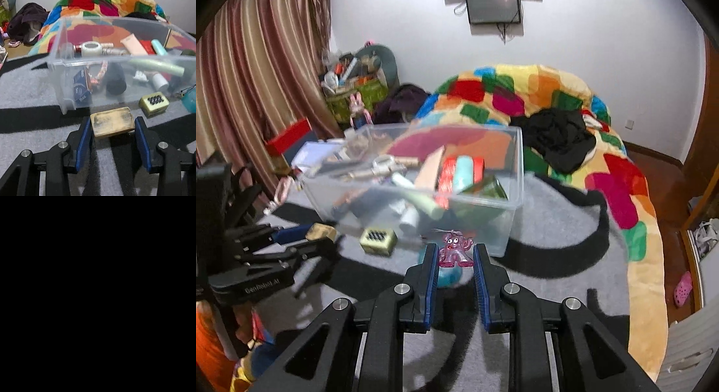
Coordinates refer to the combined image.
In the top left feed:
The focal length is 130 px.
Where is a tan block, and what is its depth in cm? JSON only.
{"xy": [112, 121], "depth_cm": 11.7}
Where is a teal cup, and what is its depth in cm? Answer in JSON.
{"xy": [194, 100], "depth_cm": 16.8}
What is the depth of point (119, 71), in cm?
13.0
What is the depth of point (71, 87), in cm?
12.8
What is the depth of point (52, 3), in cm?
126.9
